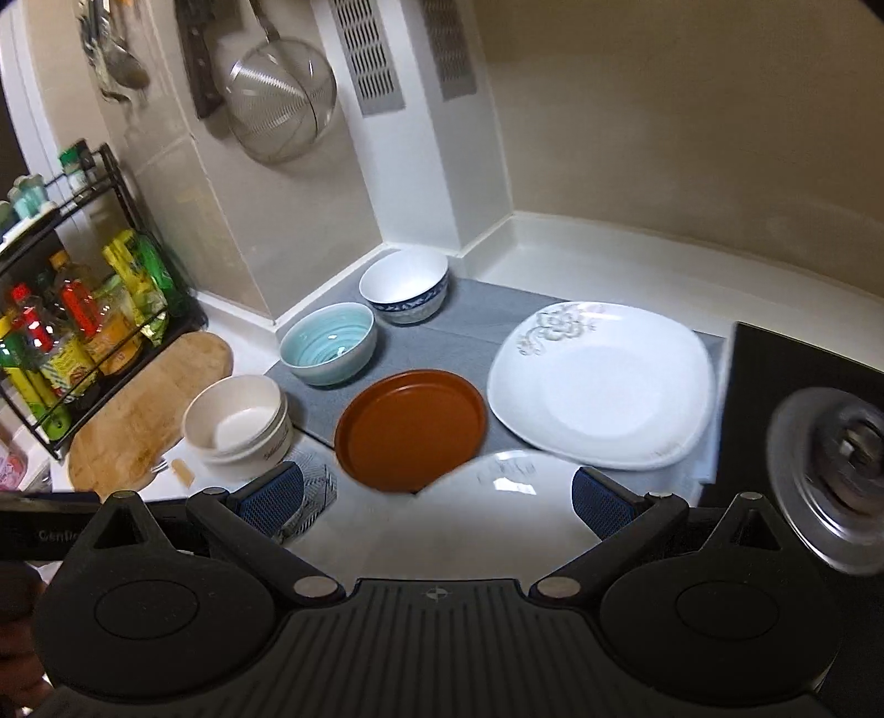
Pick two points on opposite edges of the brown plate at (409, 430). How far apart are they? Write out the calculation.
True size ≈ 14.7 cm
Edges: (343, 469), (476, 388)
Size in pixels = sqrt((476 - 343)^2 + (469 - 388)^2) = 156 px
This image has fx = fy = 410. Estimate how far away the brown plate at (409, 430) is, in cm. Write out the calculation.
Depth = focal length * true size / size in pixels = 410 * 14.7 / 156 = 38.6 cm
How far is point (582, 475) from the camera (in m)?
0.118
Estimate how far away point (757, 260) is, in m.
0.393
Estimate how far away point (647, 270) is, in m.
0.508
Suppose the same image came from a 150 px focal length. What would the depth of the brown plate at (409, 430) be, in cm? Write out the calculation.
Depth = focal length * true size / size in pixels = 150 * 14.7 / 156 = 14.1 cm
